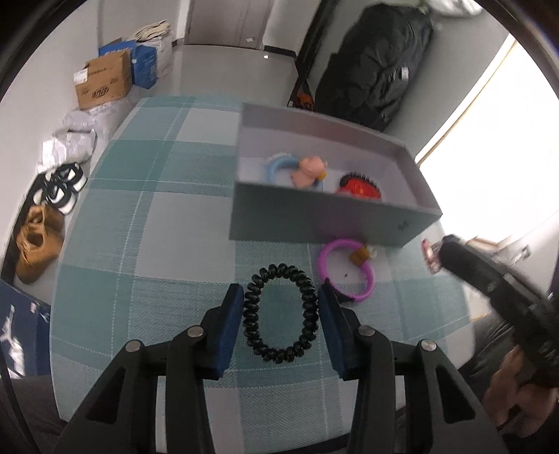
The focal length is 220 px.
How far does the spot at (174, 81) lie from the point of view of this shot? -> Its depth is about 98.4 centimetres.
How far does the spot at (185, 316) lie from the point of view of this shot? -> Its depth is about 12.5 centimetres.
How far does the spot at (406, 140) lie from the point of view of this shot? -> Its depth is about 42.3 centimetres.
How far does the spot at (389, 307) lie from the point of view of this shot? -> Its depth is about 16.8 centimetres.
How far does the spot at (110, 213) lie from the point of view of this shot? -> Its depth is about 13.8 centimetres.
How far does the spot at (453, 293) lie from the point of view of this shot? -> Its depth is about 19.6 centimetres.
